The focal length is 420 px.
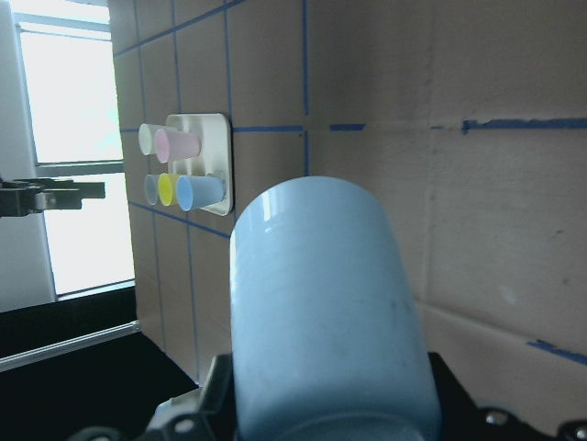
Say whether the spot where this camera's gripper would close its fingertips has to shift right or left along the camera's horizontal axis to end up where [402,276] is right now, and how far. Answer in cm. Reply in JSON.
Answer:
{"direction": "right", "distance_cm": 2.2}

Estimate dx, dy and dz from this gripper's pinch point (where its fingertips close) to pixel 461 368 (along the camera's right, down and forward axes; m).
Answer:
(0.198, 0.133, 0.382)

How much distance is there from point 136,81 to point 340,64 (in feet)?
2.77

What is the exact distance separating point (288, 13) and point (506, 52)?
0.38 meters

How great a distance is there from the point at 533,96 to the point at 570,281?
0.632 ft

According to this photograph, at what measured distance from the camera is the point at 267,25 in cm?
74.6

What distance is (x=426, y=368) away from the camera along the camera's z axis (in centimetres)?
11.6

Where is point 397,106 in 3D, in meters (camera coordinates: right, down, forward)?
(0.130, -0.147, 0.560)

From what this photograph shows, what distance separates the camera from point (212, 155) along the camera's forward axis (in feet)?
3.15

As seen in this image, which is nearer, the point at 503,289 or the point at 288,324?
the point at 288,324

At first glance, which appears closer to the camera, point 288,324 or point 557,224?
point 288,324

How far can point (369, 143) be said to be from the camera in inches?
23.88

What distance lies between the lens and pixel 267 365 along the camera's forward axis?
4.24 inches

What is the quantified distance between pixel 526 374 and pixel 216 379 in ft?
1.52

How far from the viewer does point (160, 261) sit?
130.9 cm

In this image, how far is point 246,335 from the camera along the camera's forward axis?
11.9 centimetres

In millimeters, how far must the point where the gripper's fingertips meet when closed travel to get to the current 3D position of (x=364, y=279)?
60

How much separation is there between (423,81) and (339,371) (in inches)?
19.42

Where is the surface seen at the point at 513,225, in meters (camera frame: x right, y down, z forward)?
(0.236, 0.008, 0.466)

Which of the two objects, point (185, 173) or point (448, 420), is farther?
point (185, 173)

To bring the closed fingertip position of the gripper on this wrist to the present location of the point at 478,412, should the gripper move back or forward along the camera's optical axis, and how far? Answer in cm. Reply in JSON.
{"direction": "back", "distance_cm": 4.8}

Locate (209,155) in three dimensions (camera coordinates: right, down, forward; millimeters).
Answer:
(-204, -142, 971)

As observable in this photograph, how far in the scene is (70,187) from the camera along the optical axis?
1.722 feet

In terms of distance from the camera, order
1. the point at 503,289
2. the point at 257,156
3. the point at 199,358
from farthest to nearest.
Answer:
the point at 199,358, the point at 257,156, the point at 503,289

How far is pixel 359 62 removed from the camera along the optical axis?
59.9cm

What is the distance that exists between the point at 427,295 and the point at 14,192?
1.618ft

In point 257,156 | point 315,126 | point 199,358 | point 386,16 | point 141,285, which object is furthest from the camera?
point 141,285
